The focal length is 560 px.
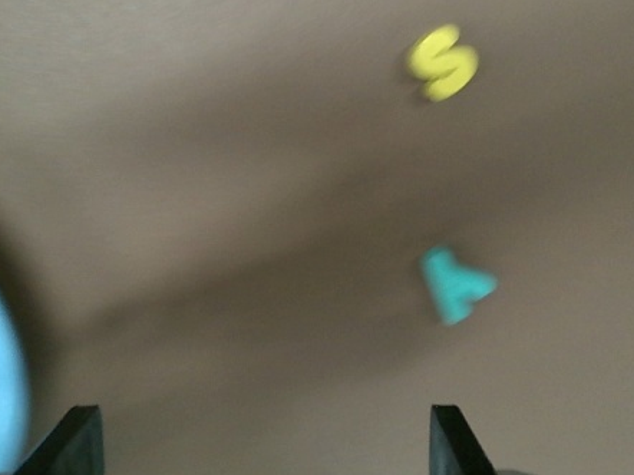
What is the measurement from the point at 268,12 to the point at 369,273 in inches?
4.48

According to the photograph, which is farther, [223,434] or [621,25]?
[223,434]

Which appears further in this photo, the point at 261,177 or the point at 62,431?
the point at 261,177

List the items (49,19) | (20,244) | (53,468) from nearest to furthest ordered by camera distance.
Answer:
(53,468)
(49,19)
(20,244)

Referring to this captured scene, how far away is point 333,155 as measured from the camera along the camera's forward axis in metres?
0.222

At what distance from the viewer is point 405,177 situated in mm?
230

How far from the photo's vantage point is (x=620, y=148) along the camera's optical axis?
0.785 ft

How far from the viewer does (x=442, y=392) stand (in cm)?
26.8

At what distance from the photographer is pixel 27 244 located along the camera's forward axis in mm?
215

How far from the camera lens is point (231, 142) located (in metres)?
0.214

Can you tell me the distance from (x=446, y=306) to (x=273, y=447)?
10.4cm

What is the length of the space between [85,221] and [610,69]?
221mm

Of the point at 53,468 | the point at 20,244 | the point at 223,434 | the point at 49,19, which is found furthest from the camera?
the point at 223,434

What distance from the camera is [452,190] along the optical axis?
234 mm

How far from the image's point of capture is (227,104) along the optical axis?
8.24 inches

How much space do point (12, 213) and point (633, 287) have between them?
0.895 feet

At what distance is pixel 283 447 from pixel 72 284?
0.122 meters

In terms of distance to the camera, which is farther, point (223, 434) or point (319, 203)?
point (223, 434)

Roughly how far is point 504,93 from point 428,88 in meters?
0.034

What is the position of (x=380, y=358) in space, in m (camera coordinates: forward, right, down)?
(0.256, 0.029, 0.054)

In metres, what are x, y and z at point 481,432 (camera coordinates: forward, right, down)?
(0.279, 0.080, 0.095)

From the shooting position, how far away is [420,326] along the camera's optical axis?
25.4 centimetres

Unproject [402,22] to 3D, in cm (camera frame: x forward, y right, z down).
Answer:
(20.9, 3.3, -8.2)
